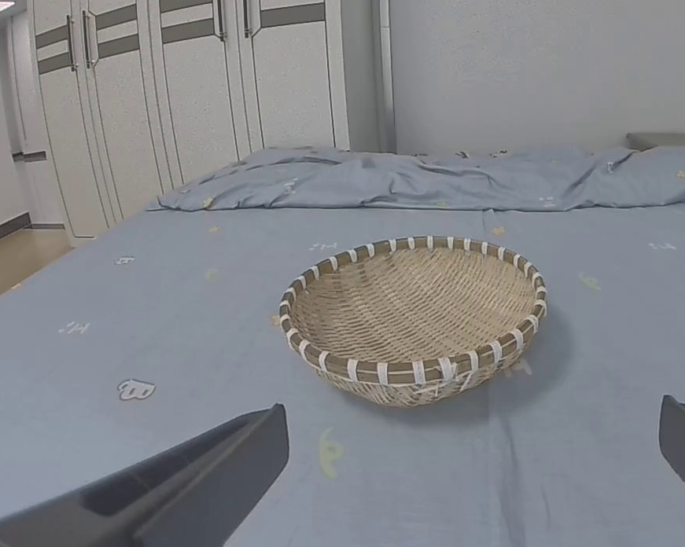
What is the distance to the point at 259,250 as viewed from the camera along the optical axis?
0.794 m

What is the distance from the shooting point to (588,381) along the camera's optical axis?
0.357 metres

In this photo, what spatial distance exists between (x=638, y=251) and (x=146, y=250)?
0.956 meters

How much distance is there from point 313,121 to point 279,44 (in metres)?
0.300

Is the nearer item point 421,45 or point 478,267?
point 478,267

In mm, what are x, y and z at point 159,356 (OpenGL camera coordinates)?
(-234, -106, -526)

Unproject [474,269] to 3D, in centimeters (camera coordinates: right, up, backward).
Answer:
(16.9, 0.3, -51.3)

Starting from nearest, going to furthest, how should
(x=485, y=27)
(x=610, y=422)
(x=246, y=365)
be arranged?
1. (x=610, y=422)
2. (x=246, y=365)
3. (x=485, y=27)

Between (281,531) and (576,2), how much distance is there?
2.031 metres

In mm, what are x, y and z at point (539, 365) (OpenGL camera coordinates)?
(202, -103, -397)

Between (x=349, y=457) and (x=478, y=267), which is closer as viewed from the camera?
(x=349, y=457)

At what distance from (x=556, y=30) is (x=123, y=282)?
1843 mm

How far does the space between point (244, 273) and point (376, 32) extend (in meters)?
1.455

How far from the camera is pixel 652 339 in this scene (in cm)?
38.1

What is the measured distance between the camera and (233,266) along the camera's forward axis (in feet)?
2.438

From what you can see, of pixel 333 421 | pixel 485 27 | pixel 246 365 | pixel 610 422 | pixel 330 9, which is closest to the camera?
pixel 610 422

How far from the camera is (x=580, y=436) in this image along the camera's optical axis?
30.5 cm

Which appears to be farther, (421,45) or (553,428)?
(421,45)

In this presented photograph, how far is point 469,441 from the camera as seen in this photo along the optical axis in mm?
337

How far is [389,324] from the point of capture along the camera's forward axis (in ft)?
1.690

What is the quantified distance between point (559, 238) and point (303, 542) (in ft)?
2.010

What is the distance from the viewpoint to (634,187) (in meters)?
0.747

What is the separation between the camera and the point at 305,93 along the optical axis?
1.397 meters
